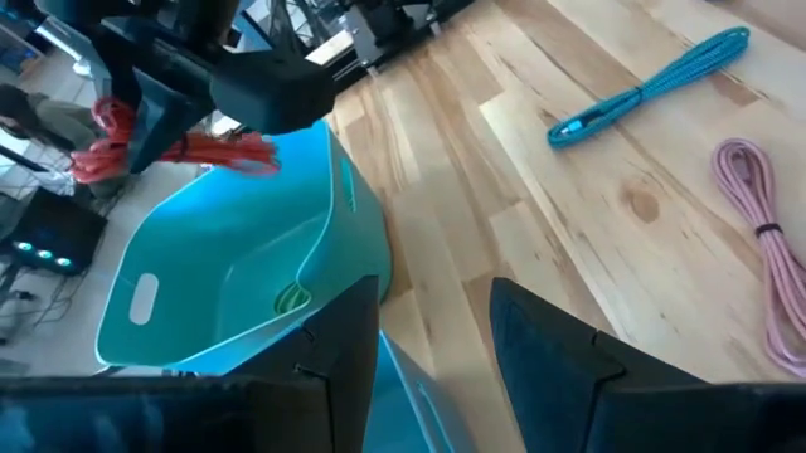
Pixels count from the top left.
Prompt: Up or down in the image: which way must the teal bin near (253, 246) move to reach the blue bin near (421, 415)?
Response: down

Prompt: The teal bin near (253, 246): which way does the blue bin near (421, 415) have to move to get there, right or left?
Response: left

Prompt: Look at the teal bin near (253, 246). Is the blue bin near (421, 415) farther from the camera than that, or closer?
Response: closer

